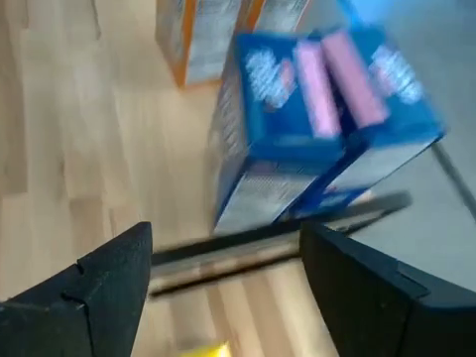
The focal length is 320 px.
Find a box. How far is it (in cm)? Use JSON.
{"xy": [276, 140], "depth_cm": 13.4}
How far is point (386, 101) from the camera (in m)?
0.147
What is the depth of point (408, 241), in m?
1.370
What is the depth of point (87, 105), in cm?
44.9
